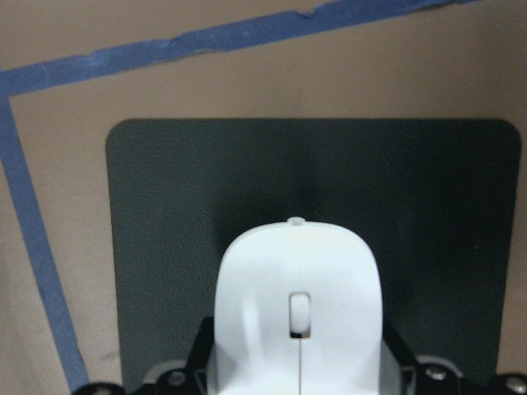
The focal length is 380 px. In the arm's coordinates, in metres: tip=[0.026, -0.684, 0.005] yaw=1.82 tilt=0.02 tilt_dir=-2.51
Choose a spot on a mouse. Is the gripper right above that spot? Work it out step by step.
Mouse: pixel (297, 279)
Spot straight below the gripper: (293, 335)
Error right in the picture ≈ 0.000 m
Error up in the picture ≈ 0.034 m
Picture right, in the arm's axes = (cos(yaw), sin(yaw)) = (cos(1.82), sin(1.82)) = (-0.247, 0.969)
Picture up, in the arm's axes = (-sin(yaw), cos(yaw)) = (-0.969, -0.247)
Move = error right * picture right + error up * picture up = 0.000 * (-0.247, 0.969) + 0.034 * (-0.969, -0.247) = (-0.033, -0.008) m
New position = tip + move = (0.026, -0.684) + (-0.033, -0.008) = (-0.007, -0.692) m
Length of the move = sqrt((-0.033)^2 + (-0.008)^2) = 0.034 m
Lined up (within 0.02 m)? 0.034 >= 0.02, so no
